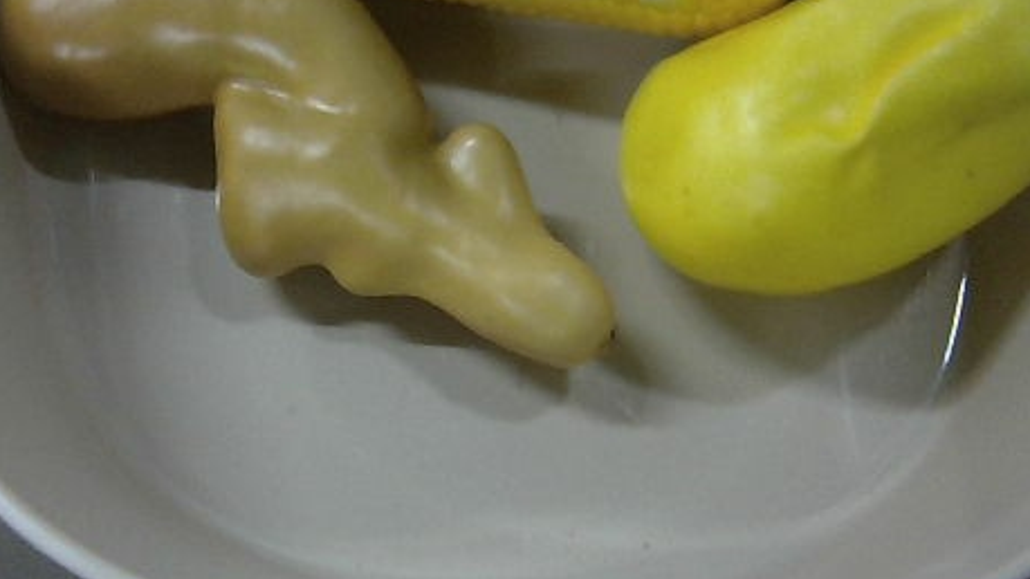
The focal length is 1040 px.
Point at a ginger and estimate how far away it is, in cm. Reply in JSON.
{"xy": [153, 23], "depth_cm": 19.2}
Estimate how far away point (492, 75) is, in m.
0.229
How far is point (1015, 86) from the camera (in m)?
0.180
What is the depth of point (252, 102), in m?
0.191
